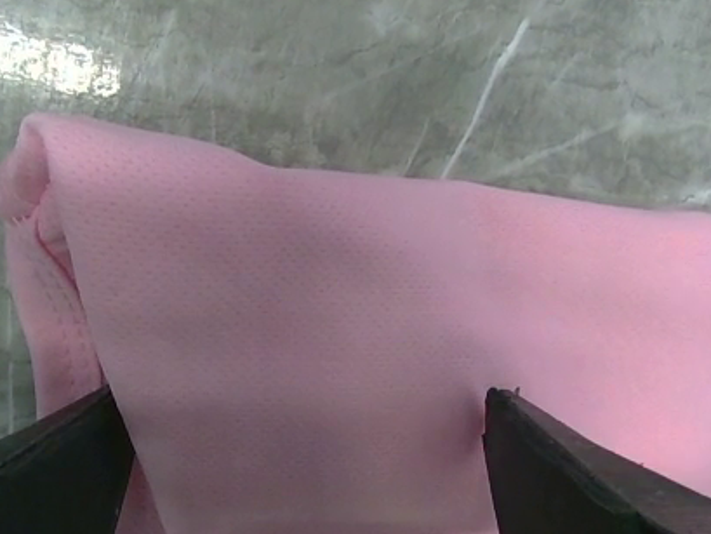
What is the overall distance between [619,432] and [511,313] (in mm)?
49

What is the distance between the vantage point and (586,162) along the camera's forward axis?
182 millimetres

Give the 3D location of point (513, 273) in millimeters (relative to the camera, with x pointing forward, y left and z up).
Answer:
(168, -38, -2)

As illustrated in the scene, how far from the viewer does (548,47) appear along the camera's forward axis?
6.82 inches

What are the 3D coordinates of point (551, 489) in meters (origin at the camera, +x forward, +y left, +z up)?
(0.101, -0.030, -0.034)

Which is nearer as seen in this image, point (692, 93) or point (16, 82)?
point (16, 82)

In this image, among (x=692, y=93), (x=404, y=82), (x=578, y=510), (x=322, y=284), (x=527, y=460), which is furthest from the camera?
(x=692, y=93)

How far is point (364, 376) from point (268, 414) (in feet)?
0.072

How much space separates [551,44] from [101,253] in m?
0.119

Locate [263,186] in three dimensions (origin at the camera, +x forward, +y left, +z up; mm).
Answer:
(135, 18, 15)

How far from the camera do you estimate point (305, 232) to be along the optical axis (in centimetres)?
13.8

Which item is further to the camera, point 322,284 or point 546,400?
point 546,400

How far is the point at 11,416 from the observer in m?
0.141

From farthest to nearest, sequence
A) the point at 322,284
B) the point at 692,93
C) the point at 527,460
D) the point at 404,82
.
the point at 692,93, the point at 404,82, the point at 322,284, the point at 527,460

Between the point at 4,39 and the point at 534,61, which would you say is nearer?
the point at 4,39

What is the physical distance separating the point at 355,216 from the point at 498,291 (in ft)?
0.142

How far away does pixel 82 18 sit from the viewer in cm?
13.6

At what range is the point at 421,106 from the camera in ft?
0.538

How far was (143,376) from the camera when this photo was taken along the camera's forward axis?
13.1cm

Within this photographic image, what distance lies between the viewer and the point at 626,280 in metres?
0.180

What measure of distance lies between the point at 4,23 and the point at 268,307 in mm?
75

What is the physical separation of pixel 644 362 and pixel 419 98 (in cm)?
9.2

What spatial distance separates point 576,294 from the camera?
0.572ft
